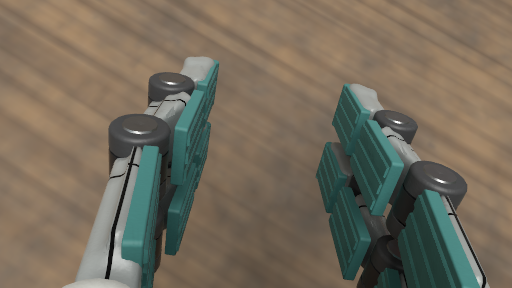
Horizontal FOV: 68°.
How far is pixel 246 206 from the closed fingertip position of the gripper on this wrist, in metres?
0.094

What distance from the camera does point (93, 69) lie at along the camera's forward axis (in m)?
0.250

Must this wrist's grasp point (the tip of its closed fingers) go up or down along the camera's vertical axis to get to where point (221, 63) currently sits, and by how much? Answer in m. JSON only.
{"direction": "up", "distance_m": 0.056}

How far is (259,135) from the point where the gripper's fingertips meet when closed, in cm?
10.1

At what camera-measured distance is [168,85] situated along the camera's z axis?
119 millimetres

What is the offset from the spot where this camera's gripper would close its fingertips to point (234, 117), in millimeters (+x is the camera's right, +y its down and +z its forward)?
(-21, -18, 103)

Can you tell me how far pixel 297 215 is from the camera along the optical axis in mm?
236

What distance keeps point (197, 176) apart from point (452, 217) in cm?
9.2

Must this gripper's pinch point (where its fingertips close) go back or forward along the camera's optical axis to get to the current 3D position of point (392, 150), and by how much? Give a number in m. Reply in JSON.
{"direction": "back", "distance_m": 0.039}

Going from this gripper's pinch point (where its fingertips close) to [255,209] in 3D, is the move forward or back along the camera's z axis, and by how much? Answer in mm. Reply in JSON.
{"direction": "forward", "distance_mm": 85}

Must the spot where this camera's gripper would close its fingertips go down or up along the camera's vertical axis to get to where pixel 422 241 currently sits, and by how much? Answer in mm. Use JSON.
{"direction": "down", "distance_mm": 22}

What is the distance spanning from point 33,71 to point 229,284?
0.184 meters

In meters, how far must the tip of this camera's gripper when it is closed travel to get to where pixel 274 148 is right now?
0.100

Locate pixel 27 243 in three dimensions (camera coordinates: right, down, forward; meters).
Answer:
(-0.129, 0.056, 0.213)

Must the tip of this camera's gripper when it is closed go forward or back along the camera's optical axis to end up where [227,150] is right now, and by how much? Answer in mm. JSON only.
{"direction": "forward", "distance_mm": 95}

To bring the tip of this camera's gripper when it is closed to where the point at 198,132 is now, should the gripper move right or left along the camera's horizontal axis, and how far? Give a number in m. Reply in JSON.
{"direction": "left", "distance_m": 0.024}

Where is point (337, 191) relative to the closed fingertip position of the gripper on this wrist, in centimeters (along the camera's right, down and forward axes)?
(2.6, 1.9, 0.1)

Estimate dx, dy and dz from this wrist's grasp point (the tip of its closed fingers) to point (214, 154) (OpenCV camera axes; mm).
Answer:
(-33, 6, 93)

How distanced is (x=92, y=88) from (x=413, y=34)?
236mm

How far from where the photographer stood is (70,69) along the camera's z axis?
0.249 metres
